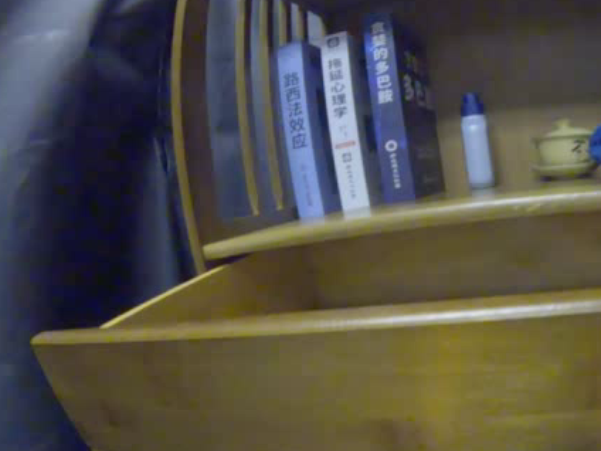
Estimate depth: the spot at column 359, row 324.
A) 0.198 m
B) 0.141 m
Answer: B) 0.141 m
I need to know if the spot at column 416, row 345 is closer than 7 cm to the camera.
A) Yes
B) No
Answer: B) No
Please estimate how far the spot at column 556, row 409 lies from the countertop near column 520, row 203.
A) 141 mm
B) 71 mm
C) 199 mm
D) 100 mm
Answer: C) 199 mm
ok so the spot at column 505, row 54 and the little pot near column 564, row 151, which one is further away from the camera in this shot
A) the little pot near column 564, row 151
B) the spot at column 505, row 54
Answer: B) the spot at column 505, row 54
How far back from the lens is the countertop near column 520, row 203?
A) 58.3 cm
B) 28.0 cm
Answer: B) 28.0 cm
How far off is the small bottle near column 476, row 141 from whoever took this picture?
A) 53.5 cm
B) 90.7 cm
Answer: A) 53.5 cm
